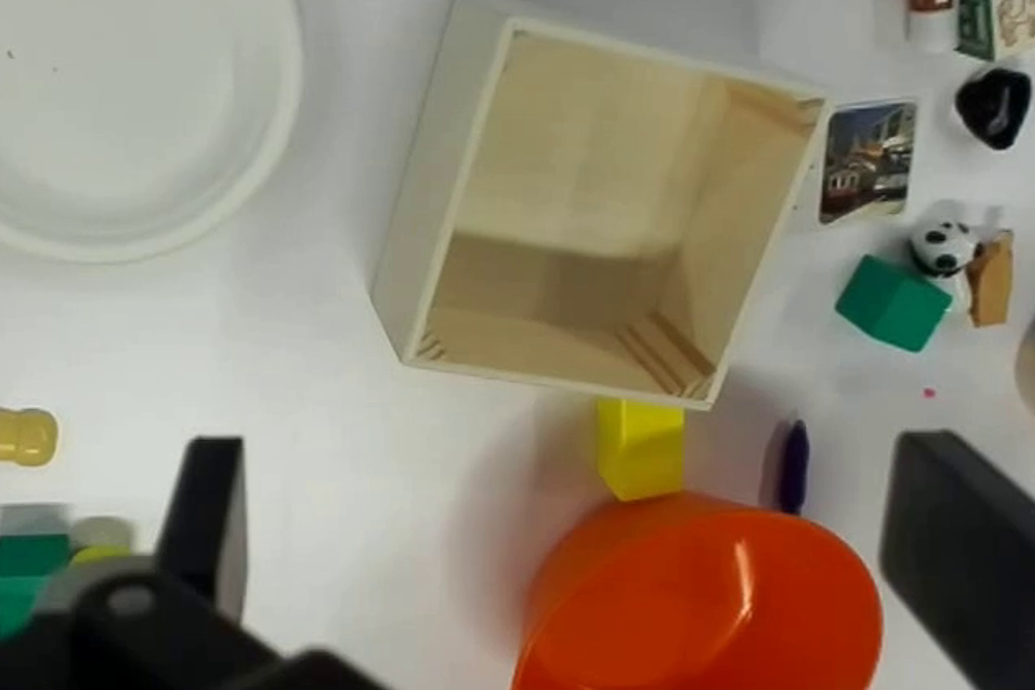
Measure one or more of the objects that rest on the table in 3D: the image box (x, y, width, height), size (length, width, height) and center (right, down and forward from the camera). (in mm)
green cube: [836, 255, 117, 98], [32, 32, 27], [164, -20, 562] mm

